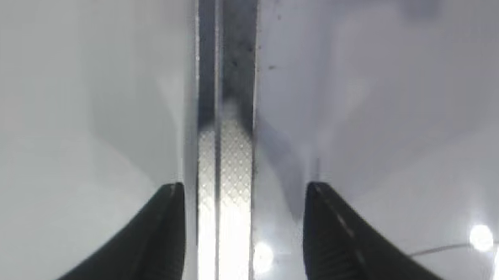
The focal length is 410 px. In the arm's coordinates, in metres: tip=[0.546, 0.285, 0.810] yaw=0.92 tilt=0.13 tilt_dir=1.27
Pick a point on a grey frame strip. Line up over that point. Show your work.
Grey frame strip: at (225, 193)
Where the gripper would land: (243, 203)
Offset right in the image ~ -0.005 m
Offset up in the image ~ 0.004 m
Image right, in the arm's axes = (cos(yaw), sin(yaw)) = (cos(0.92), sin(0.92)) = (0.606, 0.796)
Image up, in the arm's axes = (-sin(yaw), cos(yaw)) = (-0.796, 0.606)
Move = offset right * image right + offset up * image up = -0.005 * (0.606, 0.796) + 0.004 * (-0.796, 0.606) = (-0.006, -0.002) m
New position = tip + move = (0.546, 0.285) + (-0.006, -0.002) = (0.540, 0.283) m
Distance to move = sqrt((-0.006)**2 + (-0.002)**2) = 0.006 m
Lined up already (within 0.02 m)? 0.006 < 0.02, so yes
